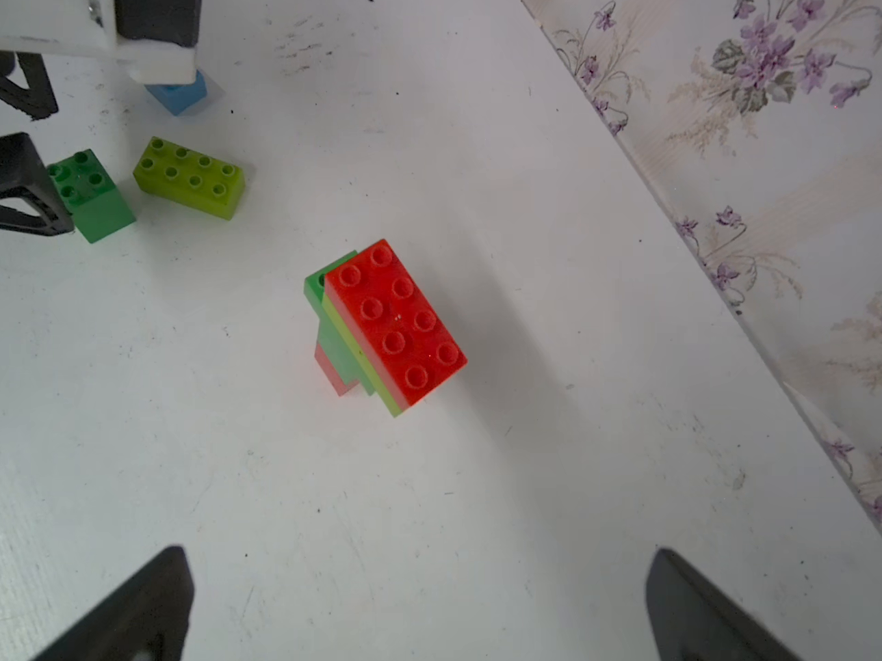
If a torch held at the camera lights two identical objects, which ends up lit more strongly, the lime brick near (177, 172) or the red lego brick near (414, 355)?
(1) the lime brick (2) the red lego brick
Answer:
2
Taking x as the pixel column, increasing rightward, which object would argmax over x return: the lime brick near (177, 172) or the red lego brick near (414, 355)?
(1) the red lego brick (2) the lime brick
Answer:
1
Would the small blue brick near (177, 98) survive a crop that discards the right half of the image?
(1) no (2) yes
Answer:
2
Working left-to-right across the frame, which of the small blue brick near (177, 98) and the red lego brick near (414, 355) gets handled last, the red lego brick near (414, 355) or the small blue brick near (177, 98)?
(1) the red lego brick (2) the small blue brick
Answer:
1
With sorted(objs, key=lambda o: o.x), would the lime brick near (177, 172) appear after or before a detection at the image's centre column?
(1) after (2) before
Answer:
2
